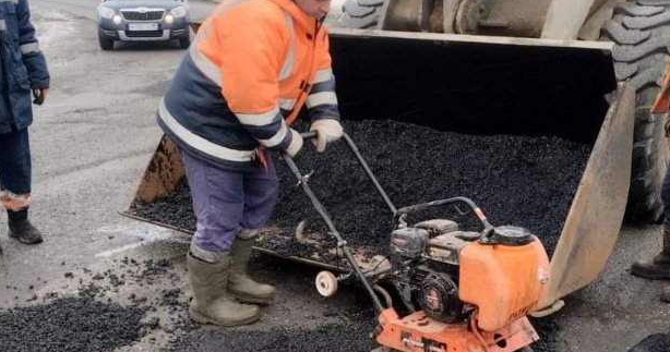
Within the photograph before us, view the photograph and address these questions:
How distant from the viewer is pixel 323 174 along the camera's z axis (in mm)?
5297

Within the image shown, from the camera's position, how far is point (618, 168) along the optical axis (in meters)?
4.03

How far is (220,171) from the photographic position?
151 inches

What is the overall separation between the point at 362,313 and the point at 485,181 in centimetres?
128

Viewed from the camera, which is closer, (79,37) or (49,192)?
(49,192)

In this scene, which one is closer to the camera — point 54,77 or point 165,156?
point 165,156

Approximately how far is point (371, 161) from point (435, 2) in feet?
4.04

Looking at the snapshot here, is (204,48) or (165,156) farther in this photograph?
(165,156)

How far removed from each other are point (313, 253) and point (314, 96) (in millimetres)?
862

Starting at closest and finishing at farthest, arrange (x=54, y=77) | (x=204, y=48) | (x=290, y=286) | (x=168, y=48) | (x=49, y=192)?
(x=204, y=48) < (x=290, y=286) < (x=49, y=192) < (x=54, y=77) < (x=168, y=48)

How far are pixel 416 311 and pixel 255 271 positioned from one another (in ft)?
4.58

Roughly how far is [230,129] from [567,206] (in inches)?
75.5

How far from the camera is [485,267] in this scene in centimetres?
313

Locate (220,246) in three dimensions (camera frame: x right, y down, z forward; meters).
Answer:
(-0.53, 0.33, 3.95)

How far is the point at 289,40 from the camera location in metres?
3.60

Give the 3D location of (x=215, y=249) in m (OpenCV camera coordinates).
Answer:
(-0.56, 0.34, 3.94)

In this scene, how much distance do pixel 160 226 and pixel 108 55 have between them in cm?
1085

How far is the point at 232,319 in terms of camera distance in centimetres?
400

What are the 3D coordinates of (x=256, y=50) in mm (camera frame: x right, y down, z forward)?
(-319, -513, 3442)

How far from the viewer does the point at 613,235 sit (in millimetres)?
4067

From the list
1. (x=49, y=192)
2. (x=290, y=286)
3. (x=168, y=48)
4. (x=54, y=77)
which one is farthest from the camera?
(x=168, y=48)

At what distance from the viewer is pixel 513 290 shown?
315 cm

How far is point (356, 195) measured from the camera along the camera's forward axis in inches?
202
